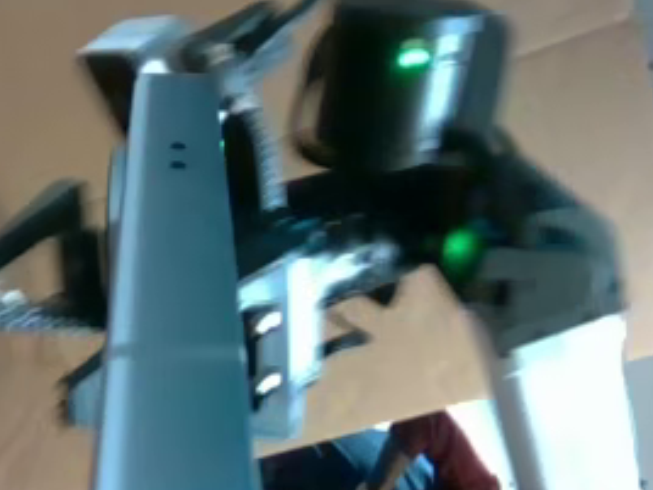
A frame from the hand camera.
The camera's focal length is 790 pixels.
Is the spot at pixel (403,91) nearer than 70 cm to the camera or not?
Yes.

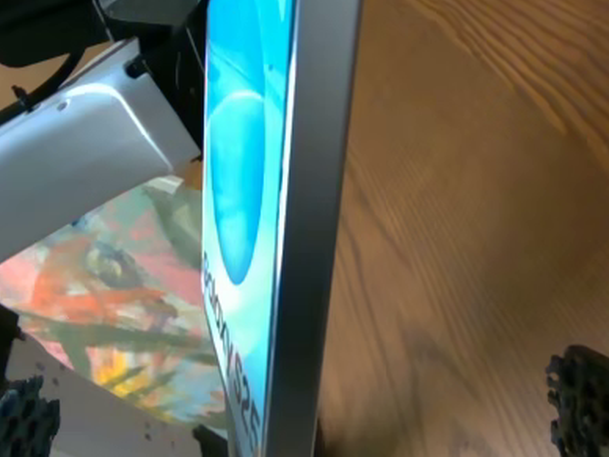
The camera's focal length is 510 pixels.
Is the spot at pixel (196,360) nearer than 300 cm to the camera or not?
Yes.

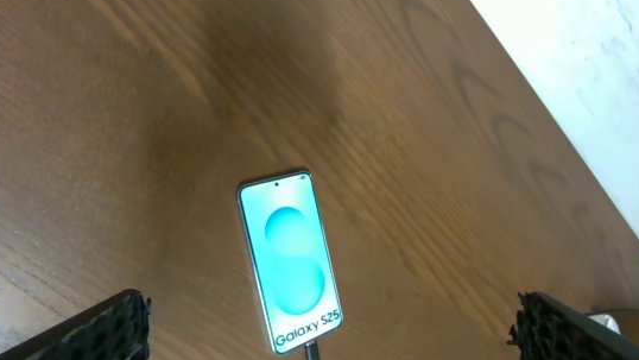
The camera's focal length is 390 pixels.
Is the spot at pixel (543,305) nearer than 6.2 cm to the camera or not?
No.

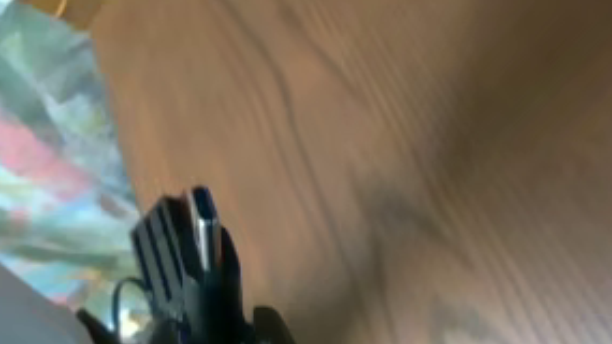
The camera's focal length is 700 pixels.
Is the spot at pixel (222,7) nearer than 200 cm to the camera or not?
Yes.

